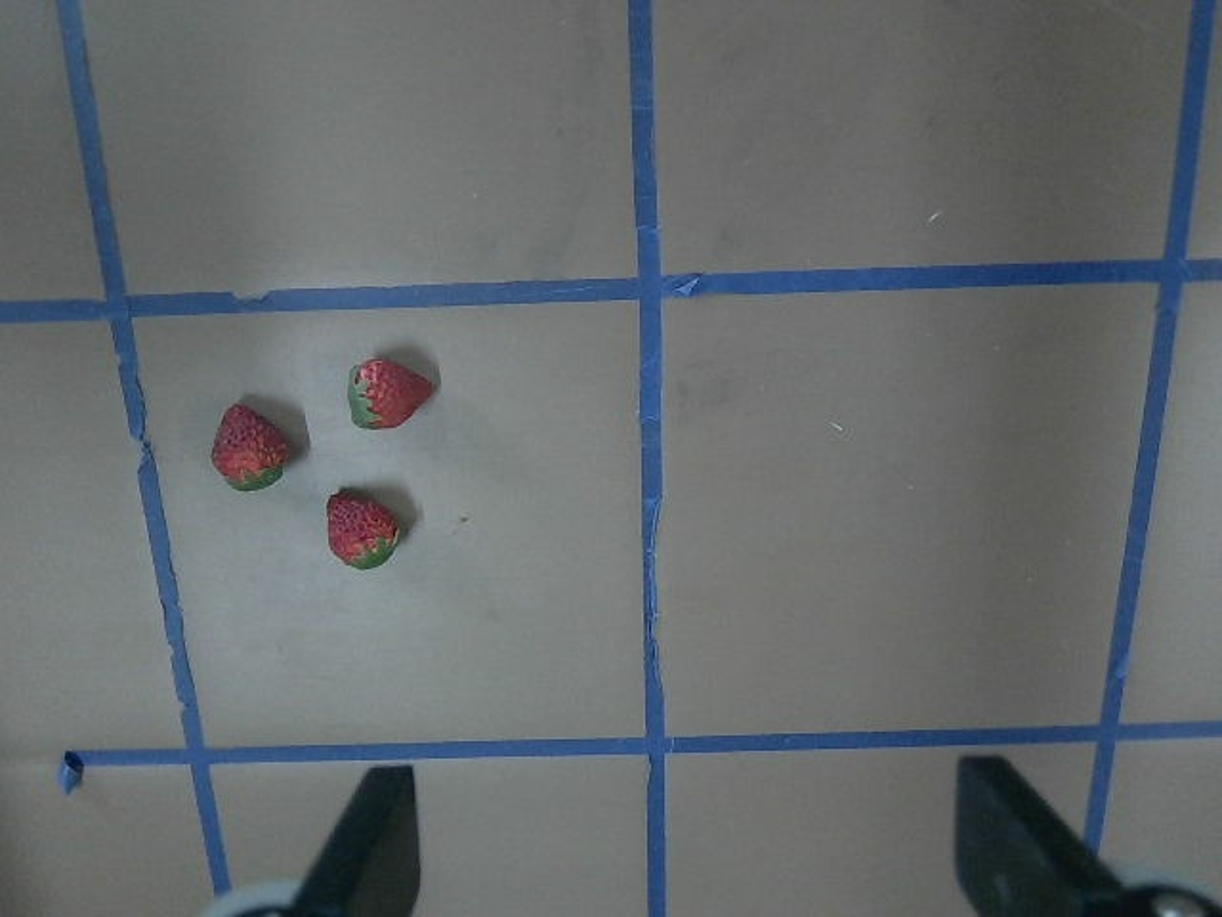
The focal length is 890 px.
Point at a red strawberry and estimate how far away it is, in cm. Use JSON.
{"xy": [249, 447], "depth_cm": 39.4}
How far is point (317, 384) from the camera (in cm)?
41.4
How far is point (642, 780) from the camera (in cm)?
47.1
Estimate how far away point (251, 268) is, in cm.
39.9
